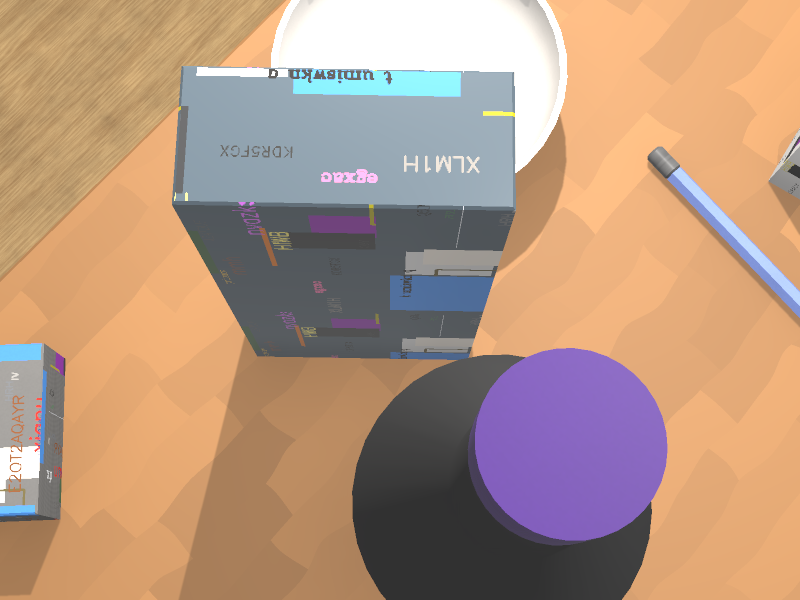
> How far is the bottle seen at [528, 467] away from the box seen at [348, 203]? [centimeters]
Roughly 13.5 centimeters.
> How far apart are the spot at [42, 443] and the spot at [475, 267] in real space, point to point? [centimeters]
Roughly 20.2 centimeters.
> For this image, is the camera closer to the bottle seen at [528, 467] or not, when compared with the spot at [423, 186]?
Yes.
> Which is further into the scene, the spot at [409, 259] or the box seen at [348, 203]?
The spot at [409, 259].
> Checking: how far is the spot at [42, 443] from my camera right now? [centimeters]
Roughly 44.8 centimeters.
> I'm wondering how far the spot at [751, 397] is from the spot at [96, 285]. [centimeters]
Roughly 28.5 centimeters.
